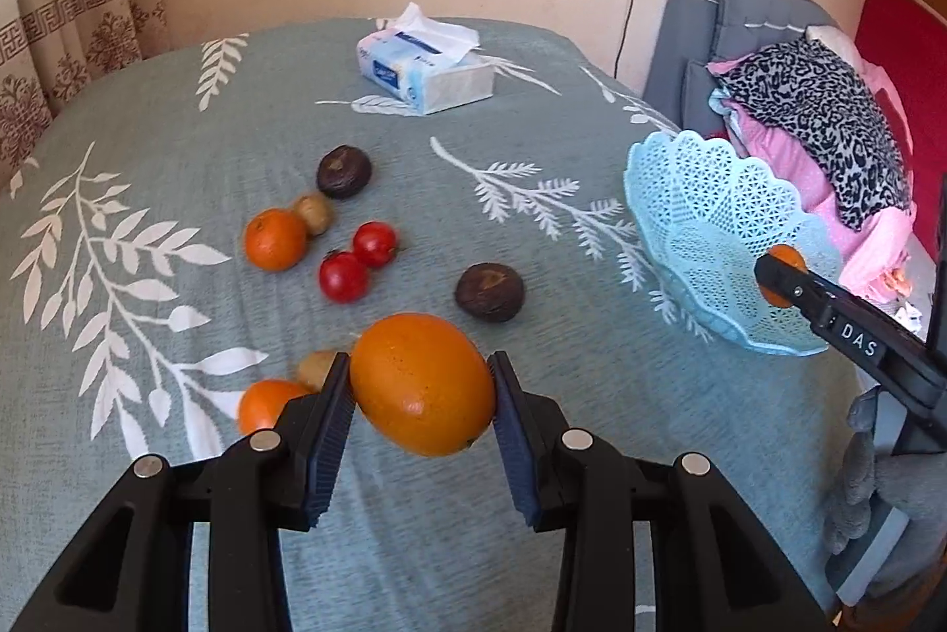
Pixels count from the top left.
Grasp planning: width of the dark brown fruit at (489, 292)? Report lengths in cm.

The dark brown fruit at (489, 292): about 3.7 centimeters.

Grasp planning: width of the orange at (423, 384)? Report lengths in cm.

The orange at (423, 384): about 4.2 centimeters.

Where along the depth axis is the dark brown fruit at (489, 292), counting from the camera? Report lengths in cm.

That's 21.6 centimeters.

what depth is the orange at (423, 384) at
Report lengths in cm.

About 10.0 centimeters.

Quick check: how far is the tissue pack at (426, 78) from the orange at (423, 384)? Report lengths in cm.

roughly 31.0 centimeters

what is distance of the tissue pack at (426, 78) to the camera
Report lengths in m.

Close to 0.341 meters.

